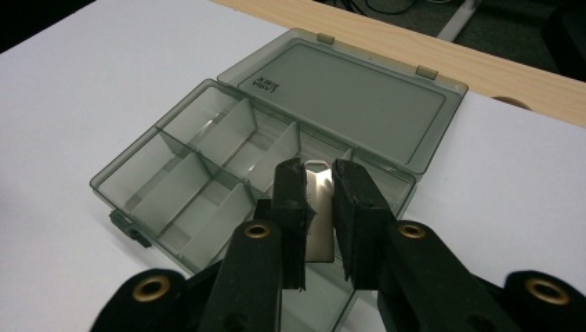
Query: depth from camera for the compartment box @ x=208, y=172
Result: 0.245 metres.
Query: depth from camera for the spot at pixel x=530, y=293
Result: 0.054 metres.
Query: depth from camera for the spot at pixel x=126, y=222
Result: 0.200 metres.
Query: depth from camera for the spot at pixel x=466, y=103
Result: 0.281 metres.
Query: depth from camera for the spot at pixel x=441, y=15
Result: 1.448 metres.
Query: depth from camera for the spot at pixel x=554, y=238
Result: 0.212 metres.
